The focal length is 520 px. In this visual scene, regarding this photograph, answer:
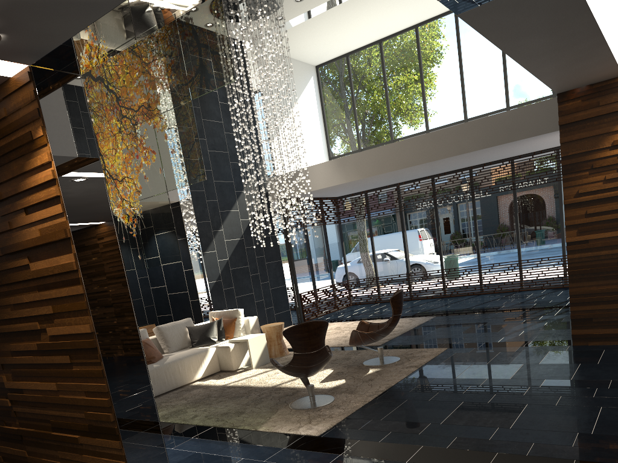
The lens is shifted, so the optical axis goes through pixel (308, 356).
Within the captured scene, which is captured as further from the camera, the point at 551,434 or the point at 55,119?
the point at 551,434

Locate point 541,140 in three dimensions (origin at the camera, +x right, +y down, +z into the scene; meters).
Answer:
(4.03, -3.75, 9.03)

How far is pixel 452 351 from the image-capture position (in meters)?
6.84

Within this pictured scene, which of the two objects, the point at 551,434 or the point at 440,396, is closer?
the point at 551,434

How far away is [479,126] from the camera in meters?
8.85

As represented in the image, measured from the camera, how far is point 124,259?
15.5 ft

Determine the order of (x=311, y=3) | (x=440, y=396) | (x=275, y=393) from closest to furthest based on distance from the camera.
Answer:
1. (x=440, y=396)
2. (x=275, y=393)
3. (x=311, y=3)

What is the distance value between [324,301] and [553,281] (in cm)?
515

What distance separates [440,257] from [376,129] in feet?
11.0

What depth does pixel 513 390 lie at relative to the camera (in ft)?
16.1

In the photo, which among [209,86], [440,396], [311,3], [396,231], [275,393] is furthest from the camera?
[396,231]

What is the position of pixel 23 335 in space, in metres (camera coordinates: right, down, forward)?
(-1.99, -0.15, 3.62)

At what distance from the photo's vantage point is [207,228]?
9.74 m

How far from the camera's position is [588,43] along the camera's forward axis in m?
4.05

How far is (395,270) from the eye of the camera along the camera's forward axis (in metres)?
12.9

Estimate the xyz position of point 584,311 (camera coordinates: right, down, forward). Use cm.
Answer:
(318, -52, 600)

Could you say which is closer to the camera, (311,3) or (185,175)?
(185,175)

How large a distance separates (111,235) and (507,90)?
10.1m

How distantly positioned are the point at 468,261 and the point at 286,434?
858cm

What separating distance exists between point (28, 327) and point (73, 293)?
0.66m

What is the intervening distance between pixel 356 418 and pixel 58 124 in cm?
326

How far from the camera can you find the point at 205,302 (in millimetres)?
9682

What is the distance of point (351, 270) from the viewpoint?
13617 millimetres
